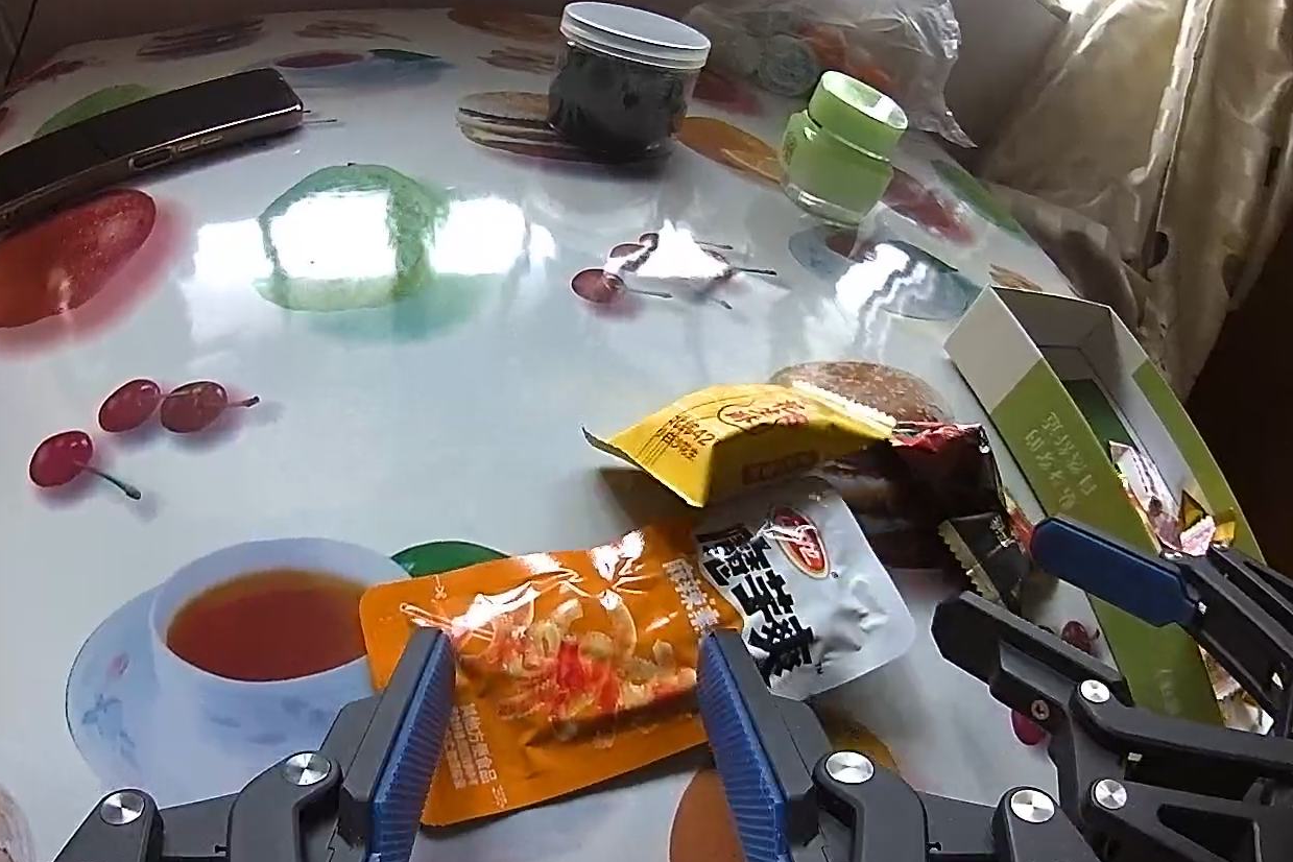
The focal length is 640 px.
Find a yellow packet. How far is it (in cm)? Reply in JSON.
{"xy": [717, 444], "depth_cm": 14.0}
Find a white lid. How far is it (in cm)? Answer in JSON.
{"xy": [613, 28], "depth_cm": 22.7}
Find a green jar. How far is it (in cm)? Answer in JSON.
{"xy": [838, 146], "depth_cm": 25.2}
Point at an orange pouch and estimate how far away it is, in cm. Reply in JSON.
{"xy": [577, 646], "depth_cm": 12.9}
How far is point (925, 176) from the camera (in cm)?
36.8
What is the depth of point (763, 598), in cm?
14.1
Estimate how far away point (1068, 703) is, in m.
0.10
